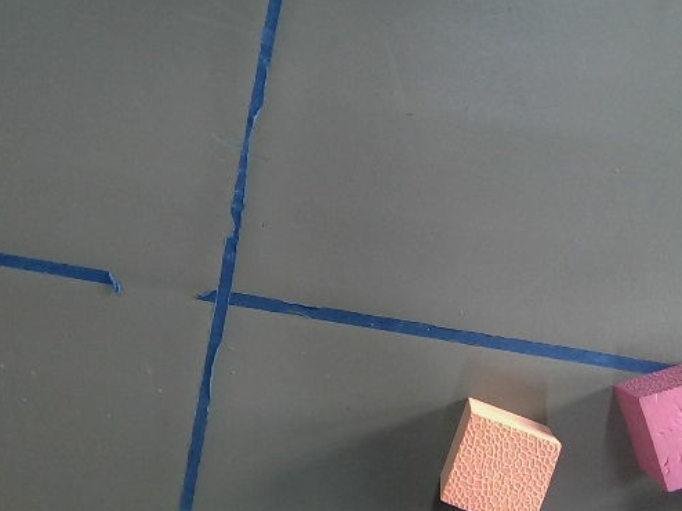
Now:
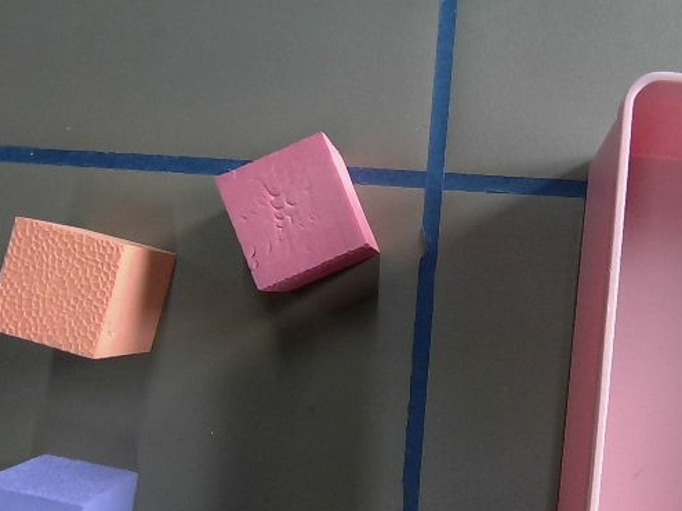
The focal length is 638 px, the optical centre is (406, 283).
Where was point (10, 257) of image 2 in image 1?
[465, 445]
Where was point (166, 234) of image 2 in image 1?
[539, 409]
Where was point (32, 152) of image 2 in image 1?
[428, 328]
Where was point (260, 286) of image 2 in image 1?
[669, 489]
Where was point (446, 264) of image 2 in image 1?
out of view
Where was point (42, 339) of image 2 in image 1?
out of view
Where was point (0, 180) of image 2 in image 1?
[399, 348]
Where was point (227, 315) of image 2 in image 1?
[586, 482]
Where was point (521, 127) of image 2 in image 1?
out of view
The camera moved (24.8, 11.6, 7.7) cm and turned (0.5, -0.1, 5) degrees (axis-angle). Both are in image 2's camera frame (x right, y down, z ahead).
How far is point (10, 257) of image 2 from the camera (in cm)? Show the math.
Match in image 1: (465, 445)
Lens distortion: small
Without the rotation = (465, 445) rotated by (-0.5, 0.1, -5) degrees = (480, 445)
Parallax in x = 480 - 10 = 470 px
Pixels from centre = 480 - 406 = 74 px
Depth = (focal length * move right - pixels from centre * move ahead) / parallax = (638 * 24.8 - 74 * 7.7) / 470 = (15822.4 - 569.8) / 470 = 15252.6 / 470 = 32.5 cm
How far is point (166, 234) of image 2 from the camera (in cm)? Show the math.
Match in image 1: (539, 409)
Lens distortion: small
Without the rotation = (539, 409) rotated by (-0.5, 0.1, -5) degrees = (551, 403)
Parallax in x = 551 - 166 = 385 px
Pixels from centre = 551 - 406 = 145 px
Depth = (focal length * move right - pixels from centre * move ahead) / parallax = (638 * 24.8 - 145 * 7.7) / 385 = (15822.4 - 1116.5) / 385 = 14705.9 / 385 = 38.2 cm
